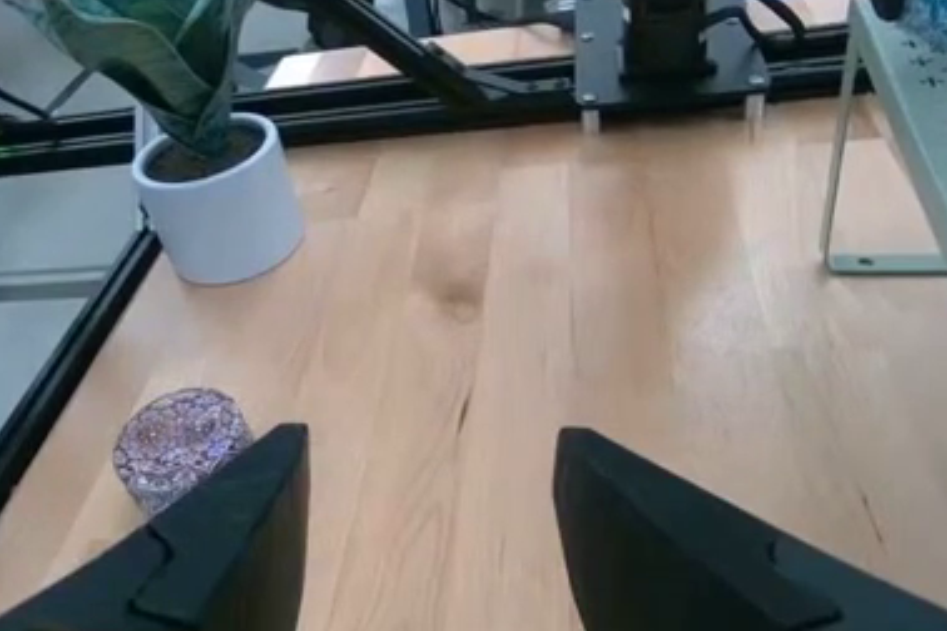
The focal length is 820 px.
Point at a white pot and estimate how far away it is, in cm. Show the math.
Position in the image: (219, 204)
Endpoints: (146, 219), (288, 180)
Apparent span = √((288 − 146)² + (219 − 180)²) = 147 px
Real span ≈ 9.3 cm
Depth = focal length × real span ÷ apparent span = 820 × 9.3 ÷ 147 = 51.9 cm
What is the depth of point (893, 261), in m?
0.41
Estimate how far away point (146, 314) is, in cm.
52.0
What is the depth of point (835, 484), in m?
0.33
